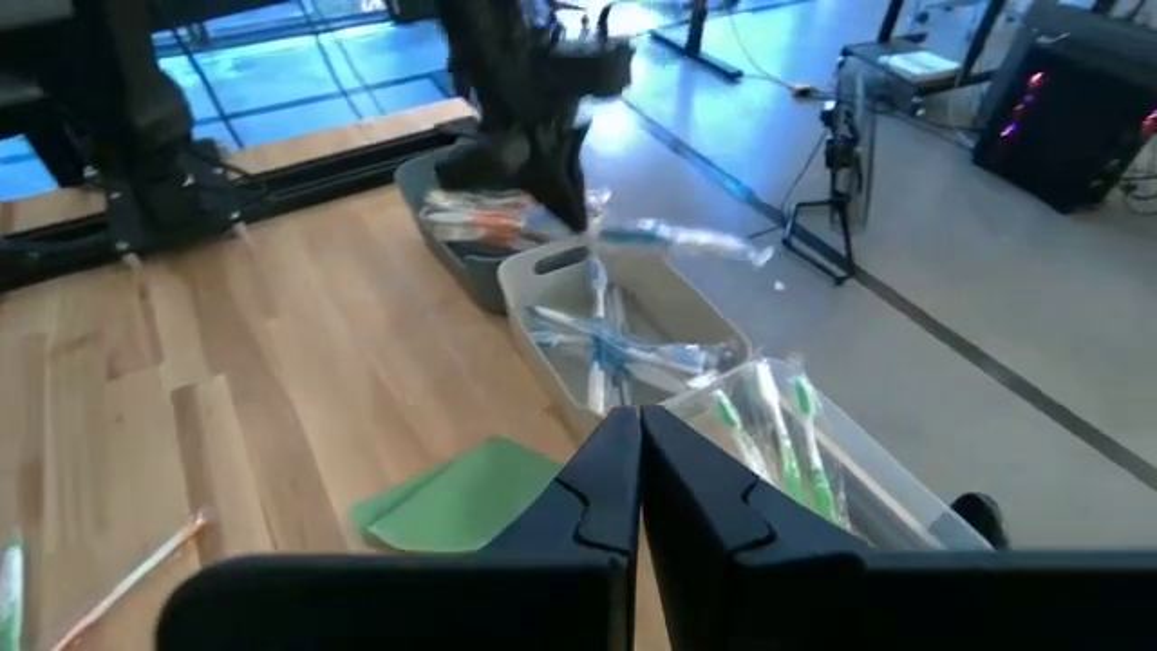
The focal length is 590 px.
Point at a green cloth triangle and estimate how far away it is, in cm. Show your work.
Pixel: (443, 512)
Opposite edges: (383, 543), (550, 461)
Span in pixels = √((550 − 383)² + (543 − 461)²) = 186 px
True span ≈ 12.9 cm
Distance = focal length × true span ÷ span in pixels = 590 × 12.9 ÷ 186 = 40.9 cm
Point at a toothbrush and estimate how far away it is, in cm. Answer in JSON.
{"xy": [769, 391], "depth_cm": 40.7}
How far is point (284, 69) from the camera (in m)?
2.945
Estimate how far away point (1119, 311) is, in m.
1.909
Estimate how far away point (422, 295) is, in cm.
58.9
